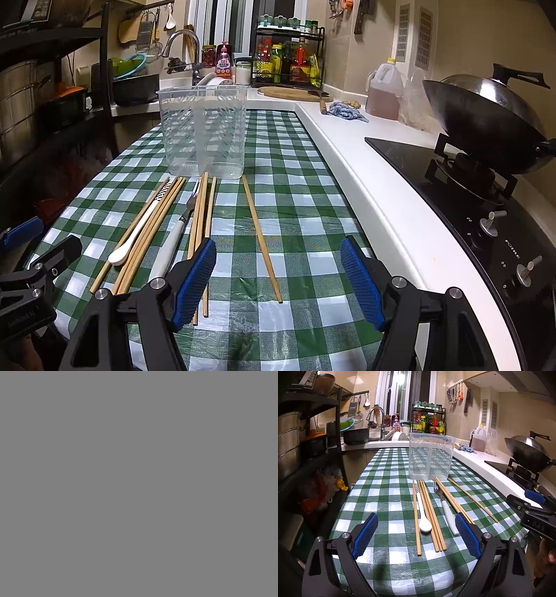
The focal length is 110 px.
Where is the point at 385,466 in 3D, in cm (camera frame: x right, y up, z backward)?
(-13.7, 7.8, -44.8)

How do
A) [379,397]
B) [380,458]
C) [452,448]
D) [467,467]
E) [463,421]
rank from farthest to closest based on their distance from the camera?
[379,397]
[463,421]
[380,458]
[467,467]
[452,448]

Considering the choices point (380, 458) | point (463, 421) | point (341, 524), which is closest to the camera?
point (341, 524)

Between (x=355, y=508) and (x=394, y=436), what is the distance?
79.4 centimetres

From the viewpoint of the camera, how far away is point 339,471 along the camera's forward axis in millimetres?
709

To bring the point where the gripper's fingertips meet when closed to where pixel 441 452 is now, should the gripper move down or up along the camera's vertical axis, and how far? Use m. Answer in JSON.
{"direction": "up", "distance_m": 0.135}

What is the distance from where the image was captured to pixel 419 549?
149 millimetres

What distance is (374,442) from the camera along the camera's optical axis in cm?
74.8

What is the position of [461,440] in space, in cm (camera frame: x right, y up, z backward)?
(41.9, 41.6, -89.7)

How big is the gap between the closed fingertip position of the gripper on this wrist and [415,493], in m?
0.160

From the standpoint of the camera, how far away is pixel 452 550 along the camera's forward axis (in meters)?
0.150

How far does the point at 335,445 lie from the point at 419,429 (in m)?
0.887

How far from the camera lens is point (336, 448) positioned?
60.4cm

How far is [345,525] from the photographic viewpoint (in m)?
0.170

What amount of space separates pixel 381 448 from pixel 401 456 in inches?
9.98

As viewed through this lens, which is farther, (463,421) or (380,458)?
(463,421)

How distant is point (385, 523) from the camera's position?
19.5 centimetres

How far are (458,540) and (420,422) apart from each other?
1.186 metres

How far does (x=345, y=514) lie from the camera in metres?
0.195

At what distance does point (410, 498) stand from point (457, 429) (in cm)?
94.9

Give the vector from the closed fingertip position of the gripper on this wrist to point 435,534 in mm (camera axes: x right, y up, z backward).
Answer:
(33, -57, -47)

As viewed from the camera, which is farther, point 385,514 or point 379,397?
point 379,397

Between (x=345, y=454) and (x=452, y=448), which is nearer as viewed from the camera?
(x=452, y=448)

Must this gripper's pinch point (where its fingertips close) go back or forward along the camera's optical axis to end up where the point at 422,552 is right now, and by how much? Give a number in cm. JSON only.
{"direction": "forward", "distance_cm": 1.9}

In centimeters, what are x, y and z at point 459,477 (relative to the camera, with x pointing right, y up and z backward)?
(17.1, 2.9, -40.8)

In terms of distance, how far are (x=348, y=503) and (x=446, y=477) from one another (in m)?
0.325

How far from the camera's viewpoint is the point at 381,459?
0.532 metres
